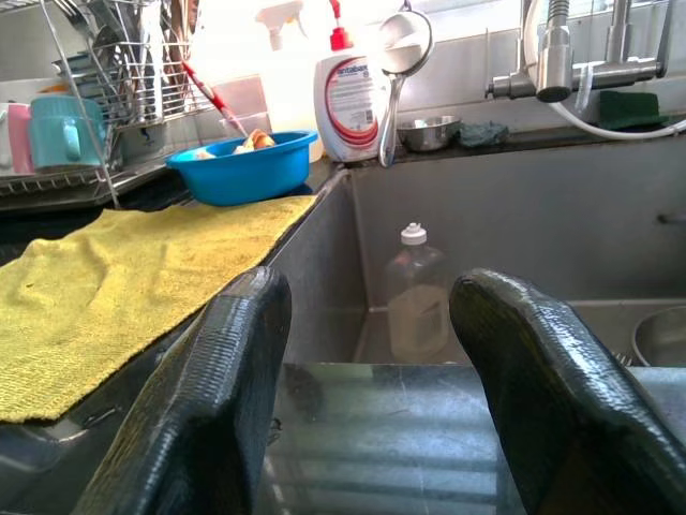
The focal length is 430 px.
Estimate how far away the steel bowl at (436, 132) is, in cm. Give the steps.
Physical span ~ 7.2 cm
Edges: (399, 138), (458, 129)
Apparent span = sqrt((458 - 399)**2 + (138 - 129)**2) = 60 px
Distance from the camera = focal length * physical span / apparent span = 430 * 7.2 / 60 = 51.6 cm
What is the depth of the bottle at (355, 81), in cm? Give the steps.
Physical span ~ 8.4 cm
Edges: (314, 81), (383, 81)
Apparent span = 383 - 314 = 69 px
Distance from the camera = focal length * physical span / apparent span = 430 * 8.4 / 69 = 52.3 cm
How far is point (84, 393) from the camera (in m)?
0.192
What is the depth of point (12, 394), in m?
0.199
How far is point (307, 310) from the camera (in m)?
0.381
